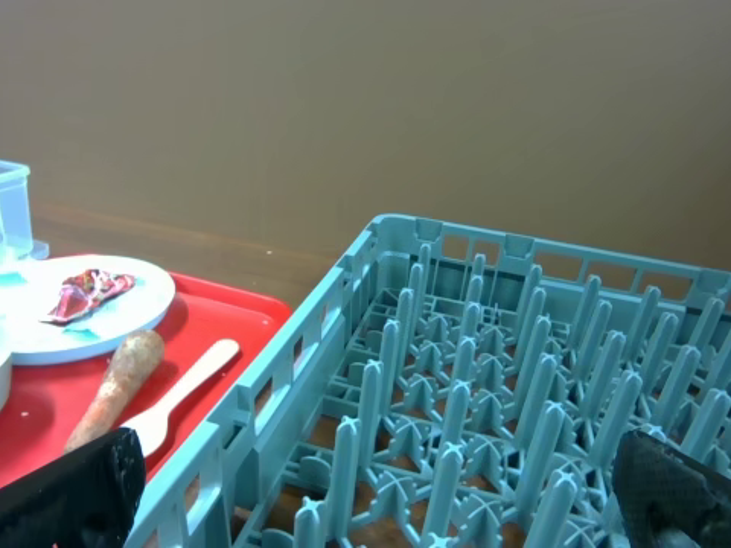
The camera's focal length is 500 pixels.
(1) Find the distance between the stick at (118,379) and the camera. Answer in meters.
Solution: 0.359 meters.
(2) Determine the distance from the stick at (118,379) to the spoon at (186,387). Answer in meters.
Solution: 0.048 meters.
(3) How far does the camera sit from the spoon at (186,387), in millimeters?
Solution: 381 millimeters.
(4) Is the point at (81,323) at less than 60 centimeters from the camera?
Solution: Yes.
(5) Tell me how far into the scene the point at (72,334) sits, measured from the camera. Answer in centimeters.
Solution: 41.0 centimeters.
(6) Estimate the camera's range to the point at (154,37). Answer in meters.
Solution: 0.619 meters.
